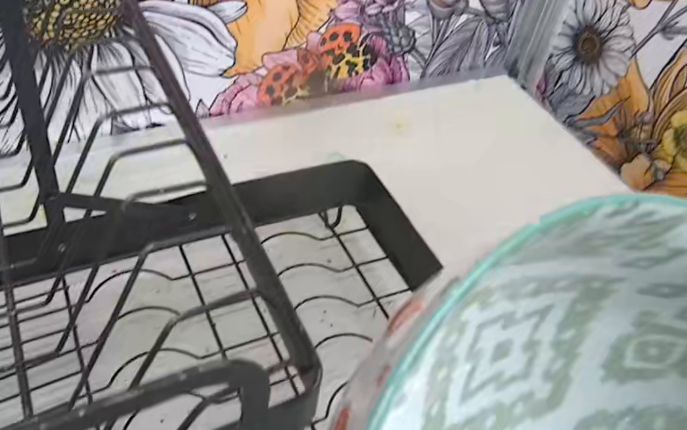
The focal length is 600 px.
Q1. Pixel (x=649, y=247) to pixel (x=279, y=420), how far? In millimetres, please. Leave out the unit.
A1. 100

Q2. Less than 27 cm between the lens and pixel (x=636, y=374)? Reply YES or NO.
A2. YES

